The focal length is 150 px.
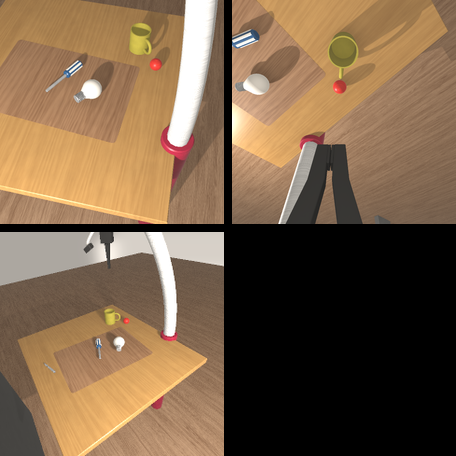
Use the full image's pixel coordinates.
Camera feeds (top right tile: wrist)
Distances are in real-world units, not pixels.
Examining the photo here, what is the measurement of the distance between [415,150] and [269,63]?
65.22 inches

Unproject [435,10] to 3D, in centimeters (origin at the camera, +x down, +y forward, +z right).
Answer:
(-23.5, 34.3, 21.2)

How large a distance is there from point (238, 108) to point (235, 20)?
268 mm

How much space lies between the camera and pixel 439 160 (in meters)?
1.711

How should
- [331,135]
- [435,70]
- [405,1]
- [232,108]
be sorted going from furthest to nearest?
[331,135] > [435,70] > [232,108] > [405,1]

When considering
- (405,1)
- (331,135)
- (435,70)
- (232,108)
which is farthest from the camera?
(331,135)

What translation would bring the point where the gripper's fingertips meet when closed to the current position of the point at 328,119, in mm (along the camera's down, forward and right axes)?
(-3, 398, -46)

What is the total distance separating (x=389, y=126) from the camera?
1432 mm

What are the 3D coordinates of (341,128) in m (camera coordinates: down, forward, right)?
(0.167, 1.448, -0.030)

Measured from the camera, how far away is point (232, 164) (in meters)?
1.763

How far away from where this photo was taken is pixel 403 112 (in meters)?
1.335

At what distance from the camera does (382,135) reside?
4.898ft

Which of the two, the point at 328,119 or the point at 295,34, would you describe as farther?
the point at 328,119

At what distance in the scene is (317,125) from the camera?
1.754 ft

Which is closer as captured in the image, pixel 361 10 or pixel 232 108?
pixel 361 10

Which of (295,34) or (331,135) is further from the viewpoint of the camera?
(331,135)

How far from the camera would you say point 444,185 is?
1997 mm

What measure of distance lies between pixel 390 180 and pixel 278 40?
80.81 inches

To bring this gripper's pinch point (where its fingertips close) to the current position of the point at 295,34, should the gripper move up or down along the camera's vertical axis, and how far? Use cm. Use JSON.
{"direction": "up", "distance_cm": 22.5}

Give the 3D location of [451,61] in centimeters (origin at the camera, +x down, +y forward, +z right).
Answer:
(-37.3, 108.5, 78.8)

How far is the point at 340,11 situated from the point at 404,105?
1108mm

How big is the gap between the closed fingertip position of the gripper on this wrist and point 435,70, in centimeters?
127.3

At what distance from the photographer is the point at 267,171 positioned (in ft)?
6.034

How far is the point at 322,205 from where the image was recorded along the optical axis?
2.318 m

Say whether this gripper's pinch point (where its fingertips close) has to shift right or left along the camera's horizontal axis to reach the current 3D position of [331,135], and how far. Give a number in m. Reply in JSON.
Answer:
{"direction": "left", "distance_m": 0.122}

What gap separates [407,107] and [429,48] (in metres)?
0.490

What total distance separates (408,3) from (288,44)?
305 millimetres
